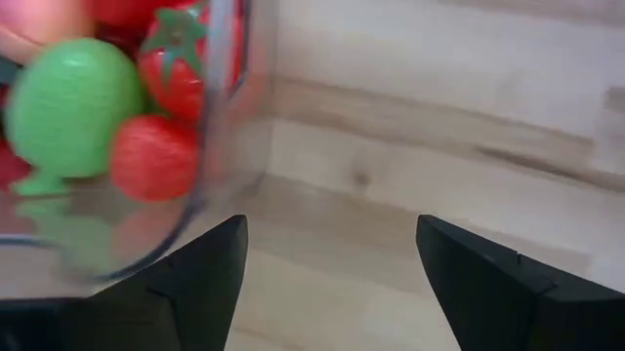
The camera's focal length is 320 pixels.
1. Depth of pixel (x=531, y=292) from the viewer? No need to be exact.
6 centimeters
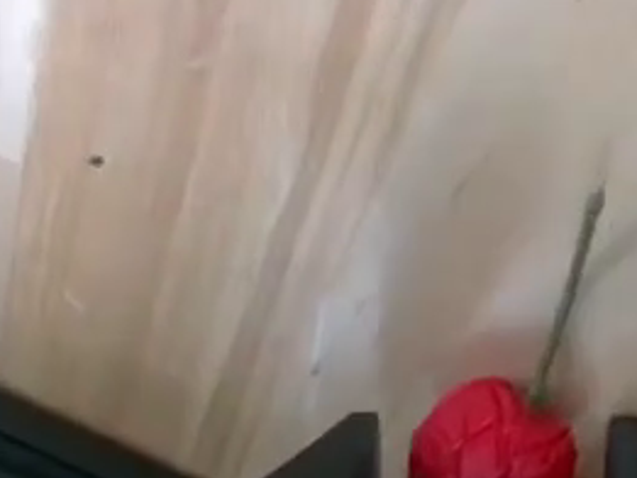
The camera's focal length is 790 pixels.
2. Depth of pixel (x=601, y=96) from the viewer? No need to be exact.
8 centimeters
